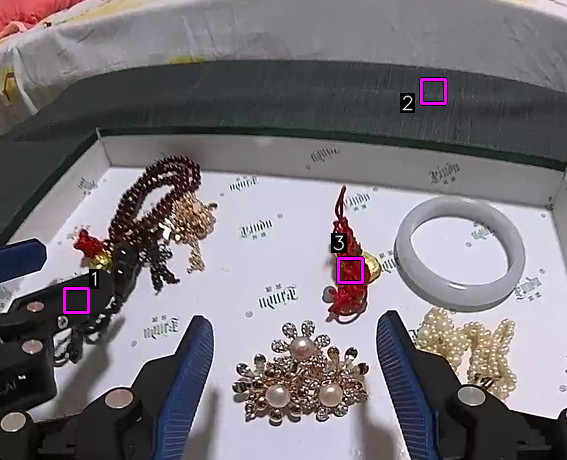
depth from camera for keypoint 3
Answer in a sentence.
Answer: That's 17.2 centimetres.
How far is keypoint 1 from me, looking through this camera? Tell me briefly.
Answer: Estimated at 13.3 centimetres.
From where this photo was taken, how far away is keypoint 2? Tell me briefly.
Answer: Around 33.3 centimetres.
